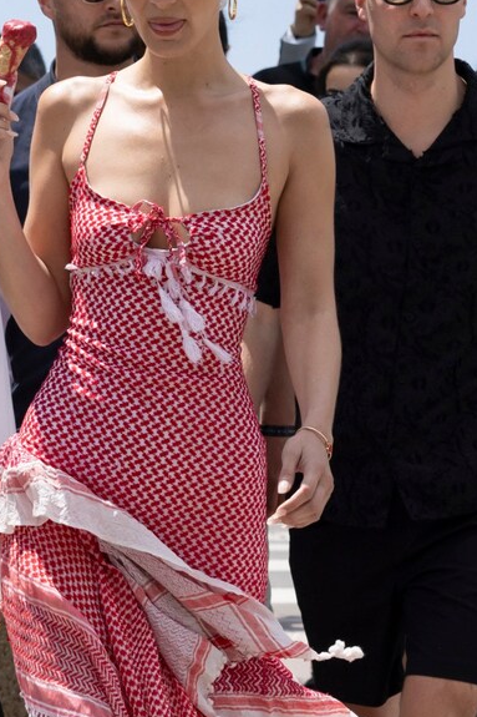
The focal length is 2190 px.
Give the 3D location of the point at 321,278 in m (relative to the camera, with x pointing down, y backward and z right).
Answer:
(-0.16, -4.32, 0.16)

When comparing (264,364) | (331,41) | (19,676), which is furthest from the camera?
(331,41)

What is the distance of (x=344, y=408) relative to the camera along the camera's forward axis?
4965mm

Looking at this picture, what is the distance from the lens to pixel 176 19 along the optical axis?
164 inches

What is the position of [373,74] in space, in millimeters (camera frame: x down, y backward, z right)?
(-651, -5104, 308)

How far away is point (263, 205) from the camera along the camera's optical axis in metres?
4.20

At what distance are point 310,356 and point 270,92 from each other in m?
0.52

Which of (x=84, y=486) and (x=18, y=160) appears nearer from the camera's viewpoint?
(x=84, y=486)

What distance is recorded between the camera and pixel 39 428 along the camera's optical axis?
161 inches

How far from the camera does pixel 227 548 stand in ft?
13.4

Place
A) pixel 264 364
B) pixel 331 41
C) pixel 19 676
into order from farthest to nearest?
1. pixel 331 41
2. pixel 264 364
3. pixel 19 676

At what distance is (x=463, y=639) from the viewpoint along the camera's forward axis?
4.77 m

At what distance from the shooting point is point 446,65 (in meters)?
5.02

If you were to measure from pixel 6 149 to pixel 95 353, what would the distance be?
0.42 metres

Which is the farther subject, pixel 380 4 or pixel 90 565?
pixel 380 4

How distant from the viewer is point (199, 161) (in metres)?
4.18

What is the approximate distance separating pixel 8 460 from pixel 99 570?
0.92ft

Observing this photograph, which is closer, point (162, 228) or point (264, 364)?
point (162, 228)

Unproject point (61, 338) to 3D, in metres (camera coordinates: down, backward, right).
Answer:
(-0.04, -4.89, -0.40)

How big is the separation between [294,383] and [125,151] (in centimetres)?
56

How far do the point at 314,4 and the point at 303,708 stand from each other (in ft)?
16.3

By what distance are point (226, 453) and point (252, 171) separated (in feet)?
1.80

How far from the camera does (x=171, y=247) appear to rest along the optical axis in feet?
13.4
